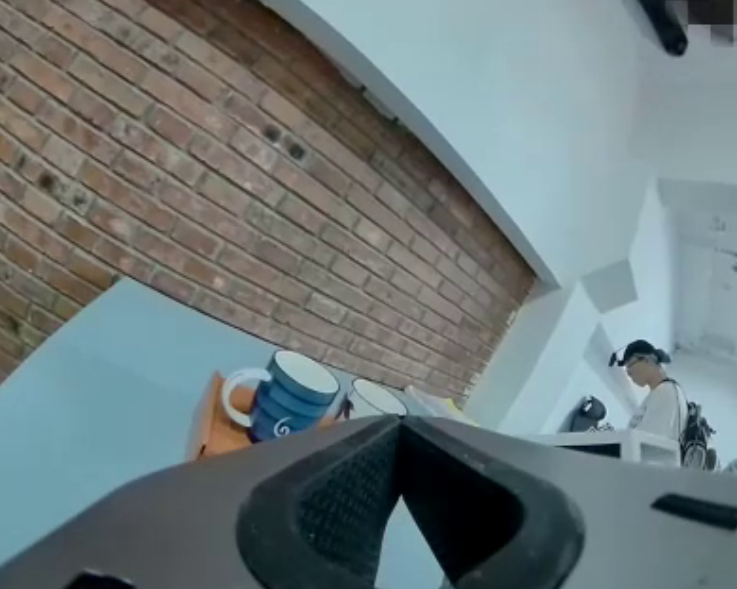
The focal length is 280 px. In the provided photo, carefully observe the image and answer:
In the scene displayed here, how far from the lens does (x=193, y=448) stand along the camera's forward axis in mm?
228

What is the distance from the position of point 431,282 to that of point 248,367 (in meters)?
0.586

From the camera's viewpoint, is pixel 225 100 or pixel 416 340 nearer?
pixel 225 100

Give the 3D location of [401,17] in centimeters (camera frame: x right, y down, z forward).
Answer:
(6.1, -61.6, 47.3)

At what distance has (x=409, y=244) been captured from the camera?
0.813 meters

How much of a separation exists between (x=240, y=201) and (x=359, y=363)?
55.6cm

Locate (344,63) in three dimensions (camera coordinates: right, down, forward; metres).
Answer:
(-0.062, -0.518, 0.531)

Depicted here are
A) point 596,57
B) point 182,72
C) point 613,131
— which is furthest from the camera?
point 613,131

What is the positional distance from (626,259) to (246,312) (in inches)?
50.92

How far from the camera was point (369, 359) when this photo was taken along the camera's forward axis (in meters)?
0.868

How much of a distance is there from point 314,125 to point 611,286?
1.277 meters

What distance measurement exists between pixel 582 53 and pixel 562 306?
1.059m

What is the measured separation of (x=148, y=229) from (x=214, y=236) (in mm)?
146

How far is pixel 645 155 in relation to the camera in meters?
0.885

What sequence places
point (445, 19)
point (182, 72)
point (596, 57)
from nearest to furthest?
point (182, 72)
point (445, 19)
point (596, 57)

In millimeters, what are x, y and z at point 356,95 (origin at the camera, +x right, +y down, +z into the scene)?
(-38, -498, 623)

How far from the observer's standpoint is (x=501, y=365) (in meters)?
1.095

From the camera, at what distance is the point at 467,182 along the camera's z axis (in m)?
0.740

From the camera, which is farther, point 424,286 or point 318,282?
point 424,286

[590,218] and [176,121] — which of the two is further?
[590,218]

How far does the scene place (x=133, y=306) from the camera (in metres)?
0.460

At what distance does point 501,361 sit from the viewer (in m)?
1.101

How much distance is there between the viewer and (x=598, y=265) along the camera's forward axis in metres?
0.920
